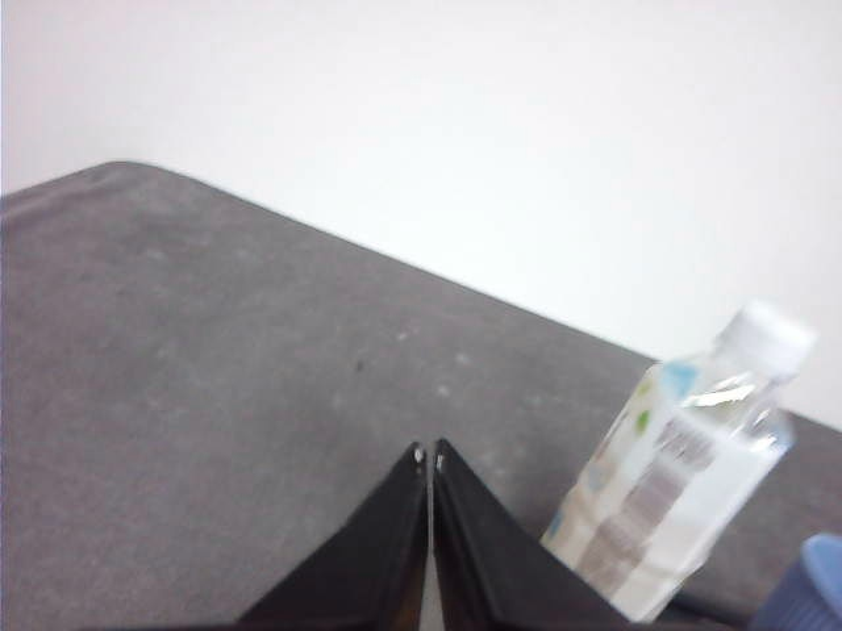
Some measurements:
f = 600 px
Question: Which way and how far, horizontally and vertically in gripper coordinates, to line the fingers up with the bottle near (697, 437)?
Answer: 4.1 in right and 2.3 in down.

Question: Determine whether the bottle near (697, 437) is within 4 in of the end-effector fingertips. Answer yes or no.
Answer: No.

